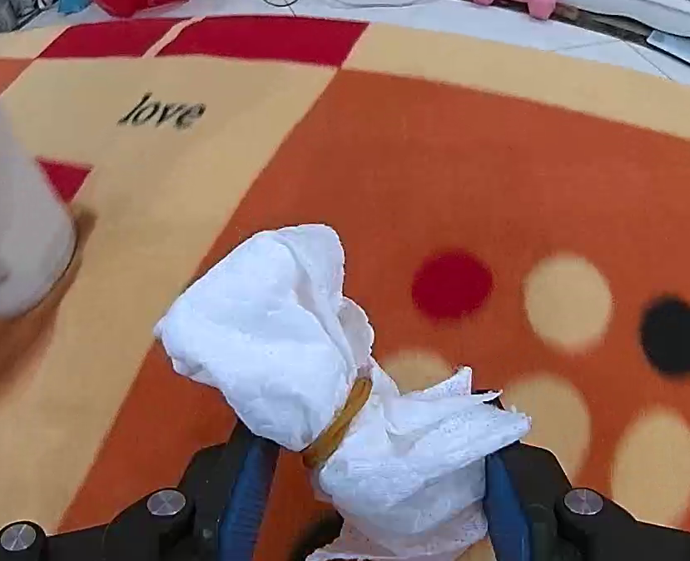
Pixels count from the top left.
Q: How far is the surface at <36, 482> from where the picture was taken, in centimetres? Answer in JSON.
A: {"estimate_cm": 14.9}
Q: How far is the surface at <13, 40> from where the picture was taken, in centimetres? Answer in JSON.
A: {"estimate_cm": 37.8}
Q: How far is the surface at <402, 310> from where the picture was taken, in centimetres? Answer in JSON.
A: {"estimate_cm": 17.2}
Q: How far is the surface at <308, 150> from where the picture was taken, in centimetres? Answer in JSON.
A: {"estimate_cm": 22.3}
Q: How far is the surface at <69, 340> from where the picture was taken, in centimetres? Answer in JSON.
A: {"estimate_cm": 18.1}
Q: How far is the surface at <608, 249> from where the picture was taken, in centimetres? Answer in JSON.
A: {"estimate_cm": 17.8}
